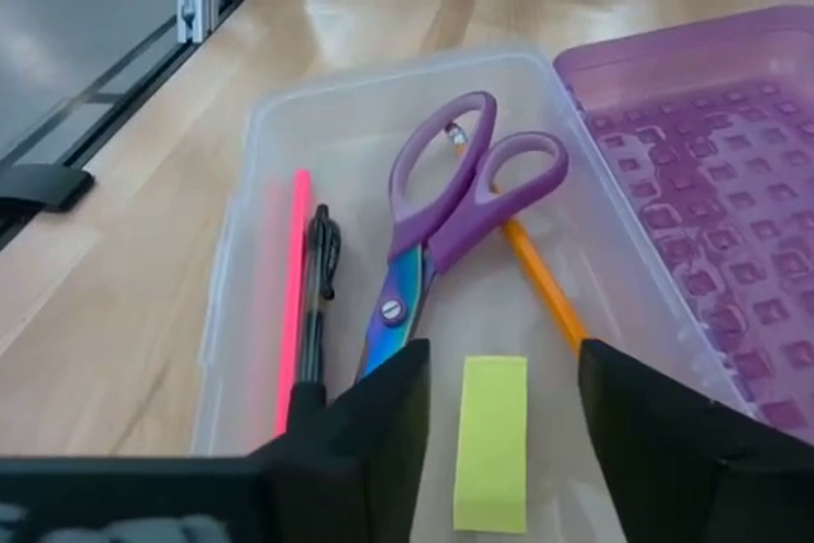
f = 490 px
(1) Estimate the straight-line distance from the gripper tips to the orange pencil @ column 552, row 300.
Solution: 6 cm
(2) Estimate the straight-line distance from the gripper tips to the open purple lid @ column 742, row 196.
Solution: 15 cm
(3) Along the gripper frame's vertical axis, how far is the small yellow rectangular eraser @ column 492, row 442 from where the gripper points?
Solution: down by 4 cm
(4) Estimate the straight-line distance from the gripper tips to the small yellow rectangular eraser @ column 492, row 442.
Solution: 4 cm
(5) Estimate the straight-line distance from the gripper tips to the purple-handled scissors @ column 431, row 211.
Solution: 9 cm
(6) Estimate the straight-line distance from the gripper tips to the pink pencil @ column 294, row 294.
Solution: 10 cm
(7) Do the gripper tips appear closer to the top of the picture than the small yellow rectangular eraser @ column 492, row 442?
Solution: yes
